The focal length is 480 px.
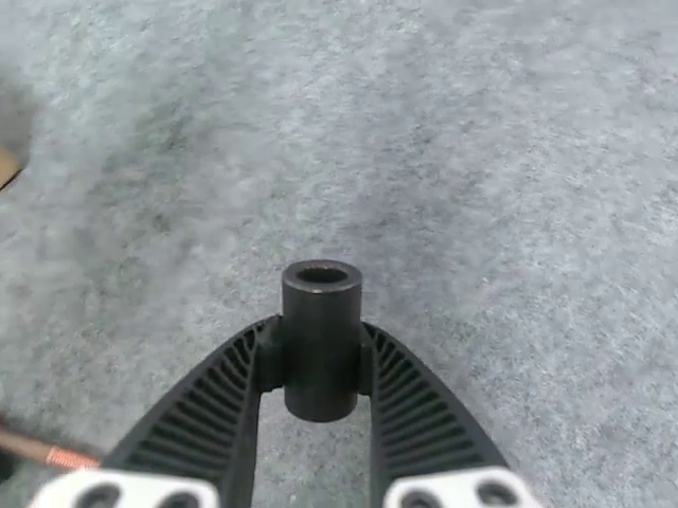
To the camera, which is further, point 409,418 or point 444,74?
point 444,74

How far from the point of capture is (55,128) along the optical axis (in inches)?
11.91

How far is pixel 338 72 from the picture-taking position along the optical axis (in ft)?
0.963

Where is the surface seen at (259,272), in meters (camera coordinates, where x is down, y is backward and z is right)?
(0.010, -0.255, -0.049)

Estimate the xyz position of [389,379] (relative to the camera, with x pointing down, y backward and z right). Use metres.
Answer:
(0.028, -0.107, 0.009)

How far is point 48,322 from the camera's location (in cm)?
25.9

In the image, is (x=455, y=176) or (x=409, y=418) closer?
(x=409, y=418)

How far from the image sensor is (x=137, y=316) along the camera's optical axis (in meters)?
0.255

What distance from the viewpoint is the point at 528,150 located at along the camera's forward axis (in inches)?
10.35

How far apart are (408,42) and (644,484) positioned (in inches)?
10.34

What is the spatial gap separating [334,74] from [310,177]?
7.1cm

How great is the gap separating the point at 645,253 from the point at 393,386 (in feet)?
0.639

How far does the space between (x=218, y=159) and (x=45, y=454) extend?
0.175 metres

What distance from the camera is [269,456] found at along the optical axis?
225mm

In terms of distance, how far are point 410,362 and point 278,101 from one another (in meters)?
0.224

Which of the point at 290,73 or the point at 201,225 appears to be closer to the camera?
the point at 201,225

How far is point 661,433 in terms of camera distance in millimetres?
210

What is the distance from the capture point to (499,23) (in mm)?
293

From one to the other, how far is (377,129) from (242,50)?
0.108 m

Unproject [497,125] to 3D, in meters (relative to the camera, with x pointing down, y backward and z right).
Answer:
(-0.073, -0.270, 0.083)

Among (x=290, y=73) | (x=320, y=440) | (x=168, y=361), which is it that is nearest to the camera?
(x=320, y=440)

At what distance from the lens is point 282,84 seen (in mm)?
295

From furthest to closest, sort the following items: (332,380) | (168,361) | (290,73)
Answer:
1. (290,73)
2. (168,361)
3. (332,380)
